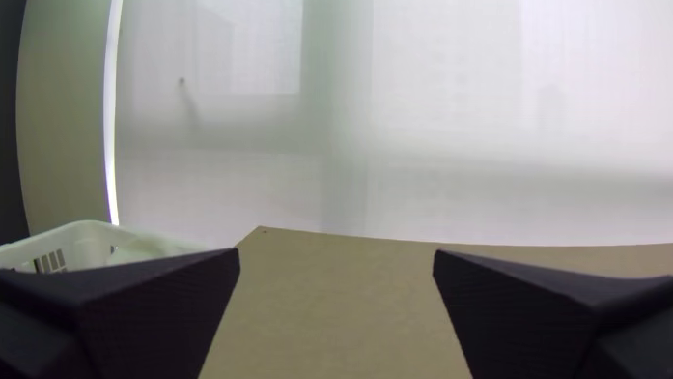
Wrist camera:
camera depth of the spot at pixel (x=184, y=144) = 0.633 m.
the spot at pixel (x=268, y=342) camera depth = 0.292 m.
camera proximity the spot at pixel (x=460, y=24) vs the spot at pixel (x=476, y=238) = The spot at pixel (x=460, y=24).
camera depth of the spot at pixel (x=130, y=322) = 0.052 m.
